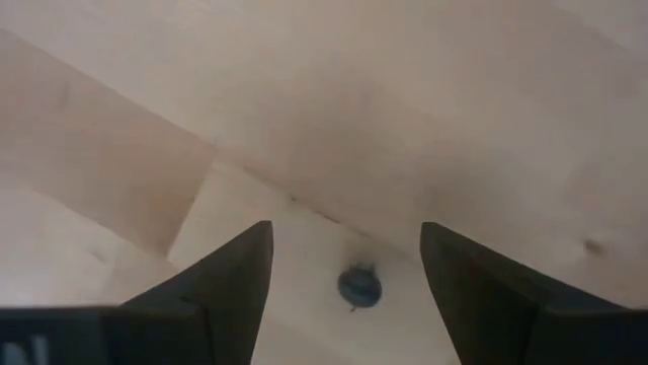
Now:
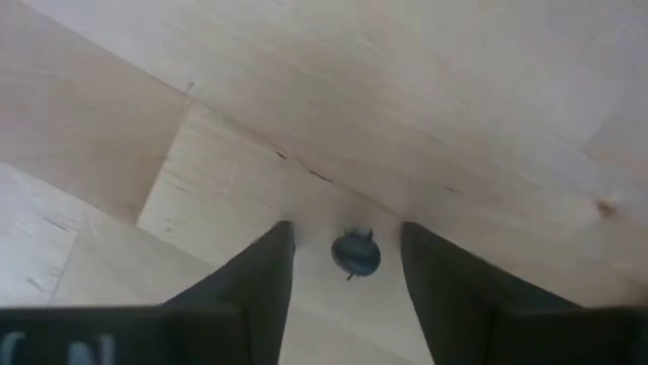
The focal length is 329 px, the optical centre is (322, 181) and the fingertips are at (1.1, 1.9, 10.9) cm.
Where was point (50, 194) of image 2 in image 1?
[93, 229]
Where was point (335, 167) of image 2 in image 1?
[342, 209]
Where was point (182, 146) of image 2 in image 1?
[208, 190]
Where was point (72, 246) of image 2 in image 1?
[109, 275]
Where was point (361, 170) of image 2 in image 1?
[365, 214]
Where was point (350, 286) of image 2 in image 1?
[352, 317]
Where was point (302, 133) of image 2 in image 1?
[311, 181]
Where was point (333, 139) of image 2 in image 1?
[339, 186]
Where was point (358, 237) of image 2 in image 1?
[361, 271]
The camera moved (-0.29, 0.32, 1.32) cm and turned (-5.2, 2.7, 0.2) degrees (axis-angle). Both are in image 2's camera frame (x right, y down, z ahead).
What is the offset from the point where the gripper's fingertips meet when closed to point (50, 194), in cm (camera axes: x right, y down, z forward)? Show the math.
Same point in image 1: (93, 229)
Lens distortion: small
Corrected for the turn = (93, 229) rotated by (5.2, -2.7, -0.2) degrees = (72, 201)
Shift in x = 72 - 50 = 22 px
Pixels from centre = 72 - 322 = -250 px
Depth = (focal length × move right - pixels from centre × move ahead) / shift = (329 × (-0.29) - (-250) × 1.32) / 22 = (-95.41 - (-330)) / 22 = 234.59 / 22 = 10.7 cm
Right of the camera ≈ -9.0 cm
Down from the camera ≈ 0.4 cm
From the fingertips = (right, down, depth) - fingertips = (-9.0, 0.4, 10.7) - (1.1, 1.9, 10.9) = (-10.1, -1.5, -0.2) cm
If I closed now, would that point be between the fingertips? no
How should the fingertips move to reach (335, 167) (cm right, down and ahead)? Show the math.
Same point in image 1: (342, 209)
Lens distortion: small
Corrected for the turn = (342, 209) rotated by (5.2, -2.7, -0.2) degrees = (326, 179)
Shift in y = 179 - 167 = 12 px
Pixels from centre = 179 - 181 = -2 px
Depth = (focal length × move down - pixels from centre × move ahead) / shift = (329 × 0.32 - (-2) × 1.32) / 12 = (105.28 - (-2.64)) / 12 = 107.92 / 12 = 9.0 cm
Right of the camera = (x - centre x) × depth / focal length = (335 - 322) × 9.0 / 329 = 0.4 cm
Down from the camera = (y - centre y) × depth / focal length = (167 - 181) × 9.0 / 329 = -0.4 cm
From the fingertips = (right, down, depth) - fingertips = (0.4, -0.4, 9.0) - (1.1, 1.9, 10.9) = (-0.7, -2.3, -1.9) cm
If I closed now, would that point be between the fingertips? no
